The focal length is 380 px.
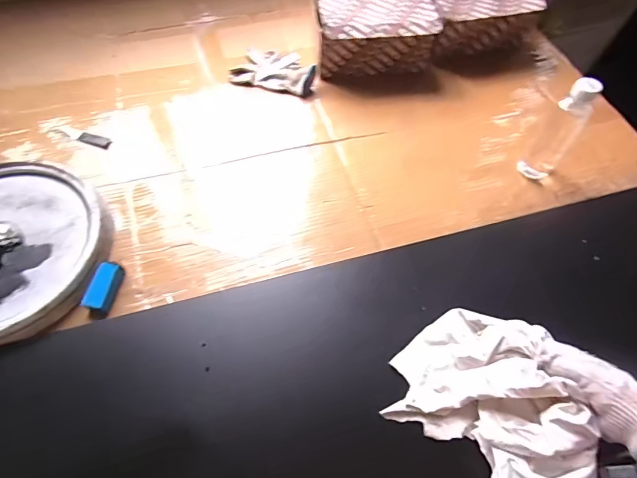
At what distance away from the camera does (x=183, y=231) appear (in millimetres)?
611

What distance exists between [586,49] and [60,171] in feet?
5.18

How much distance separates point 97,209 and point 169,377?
0.907 feet

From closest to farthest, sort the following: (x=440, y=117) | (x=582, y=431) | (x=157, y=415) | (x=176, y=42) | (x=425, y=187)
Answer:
1. (x=582, y=431)
2. (x=157, y=415)
3. (x=425, y=187)
4. (x=440, y=117)
5. (x=176, y=42)

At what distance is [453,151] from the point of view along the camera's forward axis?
2.355 feet

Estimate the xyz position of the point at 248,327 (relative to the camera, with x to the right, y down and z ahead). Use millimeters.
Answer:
(-112, 143, 611)

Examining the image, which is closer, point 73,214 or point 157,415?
point 157,415

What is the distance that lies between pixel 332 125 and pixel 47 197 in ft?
1.70

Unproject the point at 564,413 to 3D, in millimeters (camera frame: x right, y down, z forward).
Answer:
(271, 193, 419)

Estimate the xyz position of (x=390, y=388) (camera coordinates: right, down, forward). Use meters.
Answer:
(0.119, 0.247, 0.628)

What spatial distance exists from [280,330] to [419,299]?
242mm

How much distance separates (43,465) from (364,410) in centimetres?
45.2

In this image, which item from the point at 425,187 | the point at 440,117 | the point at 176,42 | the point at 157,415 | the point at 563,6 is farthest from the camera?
the point at 563,6

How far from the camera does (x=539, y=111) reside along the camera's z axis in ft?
2.21

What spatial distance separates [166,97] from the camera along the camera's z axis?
0.76 metres

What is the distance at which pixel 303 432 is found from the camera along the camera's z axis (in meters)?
0.59

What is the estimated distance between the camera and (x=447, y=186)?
0.69 meters

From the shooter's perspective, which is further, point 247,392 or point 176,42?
point 176,42

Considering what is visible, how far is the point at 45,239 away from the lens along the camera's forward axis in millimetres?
562

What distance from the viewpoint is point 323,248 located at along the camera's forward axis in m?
0.61

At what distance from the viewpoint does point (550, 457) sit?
0.42 metres

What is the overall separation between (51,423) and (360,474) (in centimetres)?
44.2
